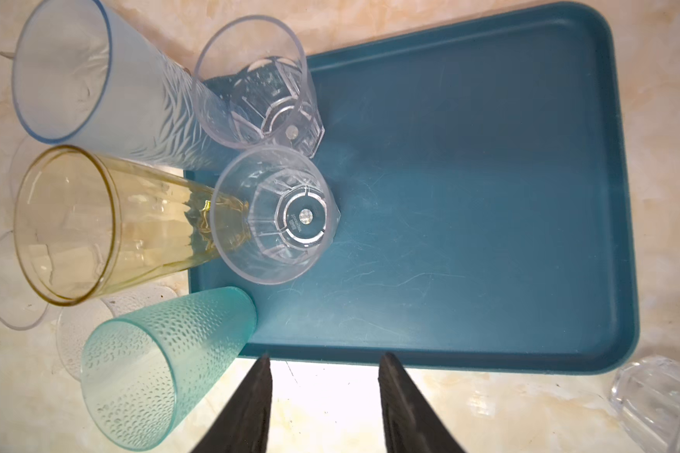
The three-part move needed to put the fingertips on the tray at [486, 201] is 13.7 centimeters to the right, 0.4 centimeters up and 14.7 centimeters forward.
